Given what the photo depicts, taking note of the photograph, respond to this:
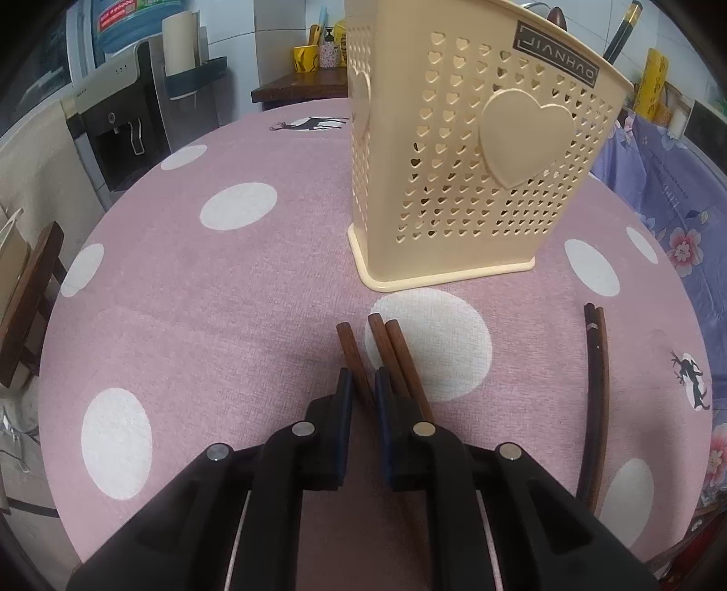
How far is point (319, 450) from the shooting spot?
7.1cm

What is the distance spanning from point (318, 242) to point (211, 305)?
81 mm

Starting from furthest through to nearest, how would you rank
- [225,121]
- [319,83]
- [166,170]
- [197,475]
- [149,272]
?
[225,121] > [319,83] > [166,170] > [149,272] > [197,475]

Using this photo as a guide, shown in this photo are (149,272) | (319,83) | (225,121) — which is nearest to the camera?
(149,272)

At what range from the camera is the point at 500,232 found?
14.0 centimetres

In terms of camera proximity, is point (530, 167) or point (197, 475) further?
point (530, 167)

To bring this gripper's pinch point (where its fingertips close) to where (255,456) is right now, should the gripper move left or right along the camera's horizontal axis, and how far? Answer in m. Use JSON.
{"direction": "left", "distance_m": 0.032}

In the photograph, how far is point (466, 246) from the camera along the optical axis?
0.146m

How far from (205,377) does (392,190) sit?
0.418 feet

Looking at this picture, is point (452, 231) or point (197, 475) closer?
point (197, 475)

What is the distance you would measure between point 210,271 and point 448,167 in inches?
6.10

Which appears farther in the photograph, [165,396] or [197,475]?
[165,396]

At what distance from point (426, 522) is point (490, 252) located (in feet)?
0.488

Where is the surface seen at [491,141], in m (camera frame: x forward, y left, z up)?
(0.088, -0.050, 0.065)

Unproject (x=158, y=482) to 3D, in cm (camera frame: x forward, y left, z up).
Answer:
(8.9, 10.3, -8.8)

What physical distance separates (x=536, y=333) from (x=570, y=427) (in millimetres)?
62

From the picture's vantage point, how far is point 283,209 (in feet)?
0.662

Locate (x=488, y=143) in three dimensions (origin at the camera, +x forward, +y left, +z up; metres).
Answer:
(0.089, -0.049, 0.064)

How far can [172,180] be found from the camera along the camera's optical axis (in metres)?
0.241

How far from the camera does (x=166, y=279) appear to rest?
160 mm

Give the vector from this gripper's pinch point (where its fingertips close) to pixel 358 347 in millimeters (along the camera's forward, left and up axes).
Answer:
(9, 2, 14)

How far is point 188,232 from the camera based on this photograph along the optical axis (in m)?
0.187

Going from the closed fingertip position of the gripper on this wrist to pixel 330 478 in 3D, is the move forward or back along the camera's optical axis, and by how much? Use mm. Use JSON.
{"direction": "back", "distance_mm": 68}

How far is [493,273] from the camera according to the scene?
0.169m

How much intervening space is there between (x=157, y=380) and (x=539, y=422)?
208 mm

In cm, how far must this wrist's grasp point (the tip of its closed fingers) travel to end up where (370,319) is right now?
3.1

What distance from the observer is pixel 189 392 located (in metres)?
0.119
